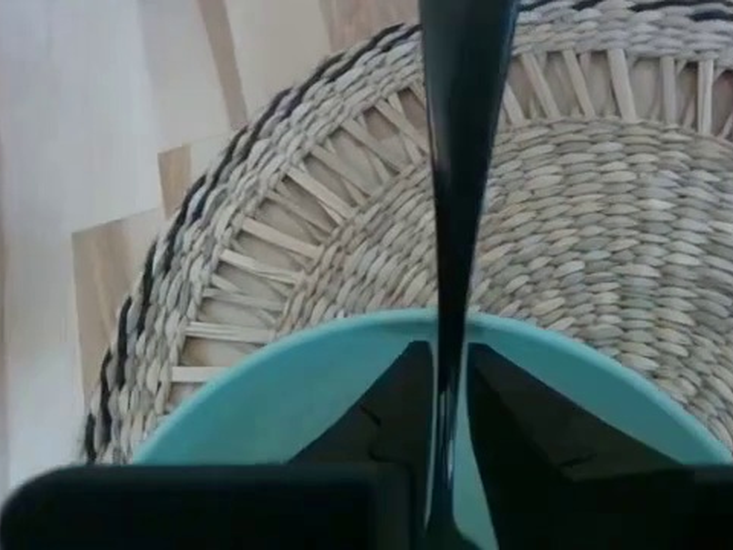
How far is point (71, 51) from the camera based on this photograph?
0.836 ft

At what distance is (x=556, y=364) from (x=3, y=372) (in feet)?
0.73

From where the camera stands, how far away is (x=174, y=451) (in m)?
0.12

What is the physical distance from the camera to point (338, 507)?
0.04 metres

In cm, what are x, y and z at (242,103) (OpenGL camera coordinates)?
(-5.5, 7.7, -22.7)

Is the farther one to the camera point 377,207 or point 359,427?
point 377,207

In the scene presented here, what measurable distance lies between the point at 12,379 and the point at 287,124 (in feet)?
0.51

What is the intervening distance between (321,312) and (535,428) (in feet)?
0.43

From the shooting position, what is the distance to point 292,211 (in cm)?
20.4

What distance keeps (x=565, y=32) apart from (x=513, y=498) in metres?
0.20

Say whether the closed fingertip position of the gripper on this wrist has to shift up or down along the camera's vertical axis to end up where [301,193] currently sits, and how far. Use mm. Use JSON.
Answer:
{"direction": "up", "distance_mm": 52}

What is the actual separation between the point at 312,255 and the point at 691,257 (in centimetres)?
14.0

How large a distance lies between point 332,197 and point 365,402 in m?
0.14

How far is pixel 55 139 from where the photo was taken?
24.1 centimetres

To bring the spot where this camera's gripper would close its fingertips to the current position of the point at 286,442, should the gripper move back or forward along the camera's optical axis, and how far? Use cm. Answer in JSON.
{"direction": "forward", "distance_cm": 2.8}

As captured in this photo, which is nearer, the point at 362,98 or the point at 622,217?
the point at 622,217

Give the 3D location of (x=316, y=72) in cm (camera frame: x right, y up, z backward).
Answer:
(-2.1, 8.9, -22.0)

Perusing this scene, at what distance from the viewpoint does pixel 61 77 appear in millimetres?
251

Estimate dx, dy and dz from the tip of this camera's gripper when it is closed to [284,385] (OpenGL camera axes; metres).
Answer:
(-0.039, -0.009, -0.019)

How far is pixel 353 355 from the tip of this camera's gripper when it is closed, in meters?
0.03

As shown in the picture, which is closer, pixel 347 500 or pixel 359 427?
pixel 347 500

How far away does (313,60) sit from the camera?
0.23 m

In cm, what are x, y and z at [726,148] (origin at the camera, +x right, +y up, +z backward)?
(13.5, 4.7, -17.5)

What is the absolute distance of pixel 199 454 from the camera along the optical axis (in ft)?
0.41

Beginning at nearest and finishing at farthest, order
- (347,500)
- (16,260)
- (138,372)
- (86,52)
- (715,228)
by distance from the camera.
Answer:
(347,500), (715,228), (138,372), (16,260), (86,52)

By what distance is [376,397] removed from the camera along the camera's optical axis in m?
0.08

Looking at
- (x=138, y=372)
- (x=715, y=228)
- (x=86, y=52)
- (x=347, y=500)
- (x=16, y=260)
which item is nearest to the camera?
(x=347, y=500)
